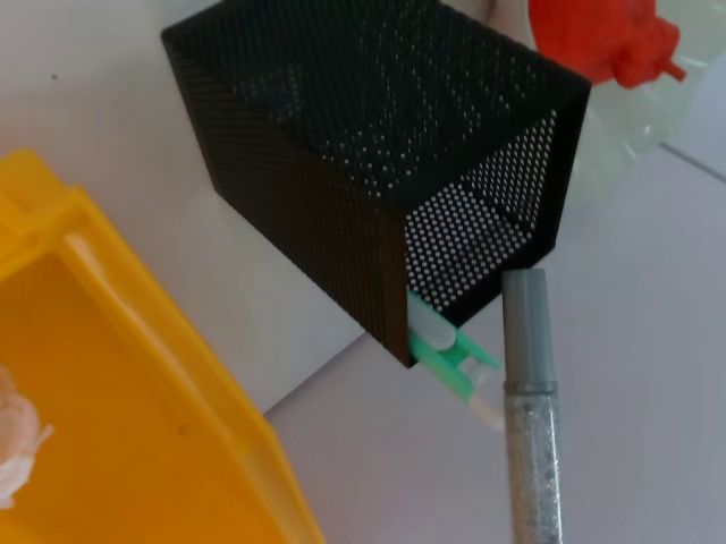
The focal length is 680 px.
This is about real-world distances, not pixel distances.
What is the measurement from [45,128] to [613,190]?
1.202ft

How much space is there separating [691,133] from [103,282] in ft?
1.482

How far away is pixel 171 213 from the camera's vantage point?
26.0cm

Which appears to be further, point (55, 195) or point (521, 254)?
point (521, 254)

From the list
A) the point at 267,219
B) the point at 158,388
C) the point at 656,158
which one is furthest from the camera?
the point at 656,158

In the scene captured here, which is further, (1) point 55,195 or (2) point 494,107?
(2) point 494,107

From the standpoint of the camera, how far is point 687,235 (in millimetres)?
438

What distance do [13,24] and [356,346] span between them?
27.5 cm

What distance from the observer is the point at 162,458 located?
334 mm

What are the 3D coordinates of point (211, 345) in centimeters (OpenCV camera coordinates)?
(-7.5, 3.4, 32.5)

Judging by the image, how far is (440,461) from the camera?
369 mm

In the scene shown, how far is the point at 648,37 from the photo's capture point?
29.3cm

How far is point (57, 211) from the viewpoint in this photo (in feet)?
0.501

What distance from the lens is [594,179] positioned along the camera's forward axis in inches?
15.52

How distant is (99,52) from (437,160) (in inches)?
4.29

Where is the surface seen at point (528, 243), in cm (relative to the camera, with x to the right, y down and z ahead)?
(5.5, -1.0, 24.0)

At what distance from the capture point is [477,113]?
18.0cm

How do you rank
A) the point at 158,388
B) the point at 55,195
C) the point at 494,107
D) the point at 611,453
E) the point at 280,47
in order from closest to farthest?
the point at 55,195 → the point at 494,107 → the point at 280,47 → the point at 158,388 → the point at 611,453

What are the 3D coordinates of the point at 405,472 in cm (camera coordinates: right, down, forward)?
(1.9, 10.7, 36.9)

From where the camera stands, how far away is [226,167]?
0.239 meters

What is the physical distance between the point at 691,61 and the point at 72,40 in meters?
0.334

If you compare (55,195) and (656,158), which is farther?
(656,158)

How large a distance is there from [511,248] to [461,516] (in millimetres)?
173
